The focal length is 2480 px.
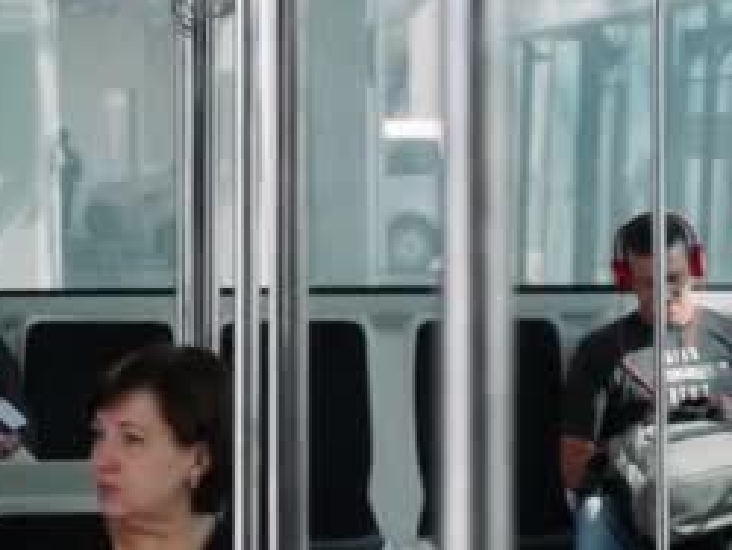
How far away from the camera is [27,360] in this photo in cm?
680

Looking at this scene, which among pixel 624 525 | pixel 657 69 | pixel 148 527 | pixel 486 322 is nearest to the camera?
pixel 486 322

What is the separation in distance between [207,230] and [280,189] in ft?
9.24

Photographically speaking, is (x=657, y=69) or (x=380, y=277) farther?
(x=380, y=277)

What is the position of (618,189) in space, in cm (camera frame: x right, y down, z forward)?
(73, -25, 714)

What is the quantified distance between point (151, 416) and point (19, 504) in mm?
265

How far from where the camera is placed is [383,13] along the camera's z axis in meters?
7.09

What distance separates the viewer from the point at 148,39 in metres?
7.08

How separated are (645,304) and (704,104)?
4.30ft

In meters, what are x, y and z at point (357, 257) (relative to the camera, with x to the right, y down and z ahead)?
(-0.02, -0.05, 7.07)

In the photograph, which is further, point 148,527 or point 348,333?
point 348,333

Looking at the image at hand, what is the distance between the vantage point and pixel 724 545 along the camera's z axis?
17.8 feet

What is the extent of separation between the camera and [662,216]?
474 centimetres

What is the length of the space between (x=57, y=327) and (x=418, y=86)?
5.89 metres

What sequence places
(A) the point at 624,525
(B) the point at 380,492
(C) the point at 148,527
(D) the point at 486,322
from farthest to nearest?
(B) the point at 380,492
(A) the point at 624,525
(C) the point at 148,527
(D) the point at 486,322

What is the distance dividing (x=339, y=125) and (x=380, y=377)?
0.77 metres

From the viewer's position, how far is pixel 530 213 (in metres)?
7.08

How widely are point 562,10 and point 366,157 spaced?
28.0 inches

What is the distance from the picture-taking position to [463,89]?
2.69ft

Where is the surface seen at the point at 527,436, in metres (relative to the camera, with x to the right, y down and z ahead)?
(0.40, 0.40, 6.21)

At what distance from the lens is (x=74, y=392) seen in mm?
6766

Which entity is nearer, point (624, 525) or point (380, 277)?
point (624, 525)

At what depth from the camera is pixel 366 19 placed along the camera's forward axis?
7.14m
